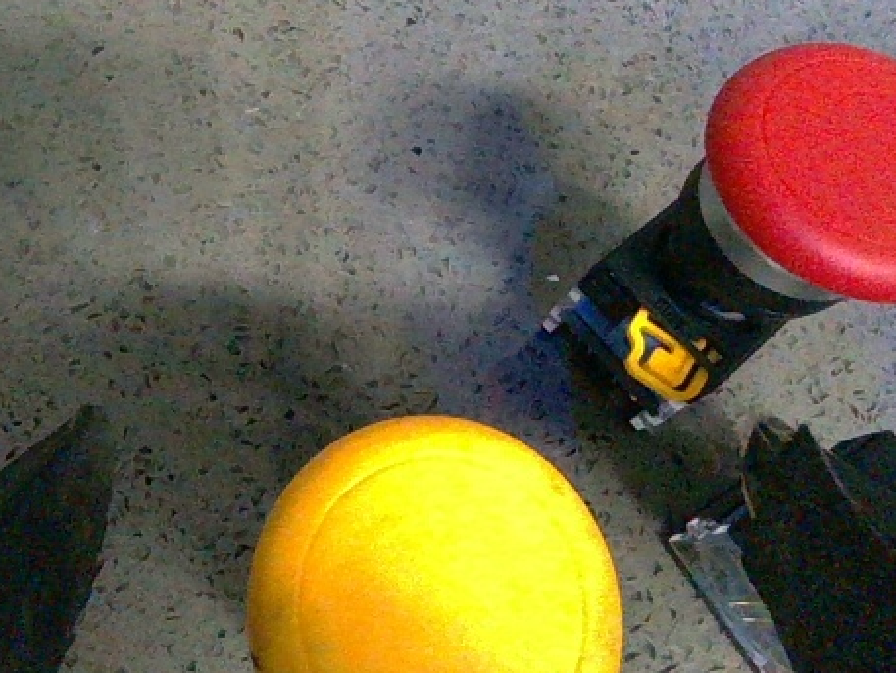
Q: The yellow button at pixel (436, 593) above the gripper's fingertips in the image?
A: No
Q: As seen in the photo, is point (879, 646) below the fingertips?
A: Yes
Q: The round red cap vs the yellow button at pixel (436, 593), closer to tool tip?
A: The yellow button
